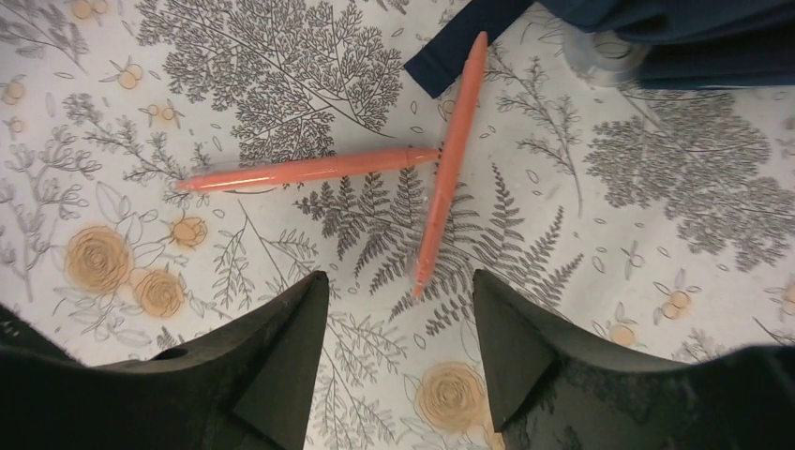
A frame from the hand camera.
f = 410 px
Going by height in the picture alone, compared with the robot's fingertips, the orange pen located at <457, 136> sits higher.
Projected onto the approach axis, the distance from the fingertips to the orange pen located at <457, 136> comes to 0.093 metres.
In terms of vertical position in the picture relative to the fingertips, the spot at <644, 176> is further up.
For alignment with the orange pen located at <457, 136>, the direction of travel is right.
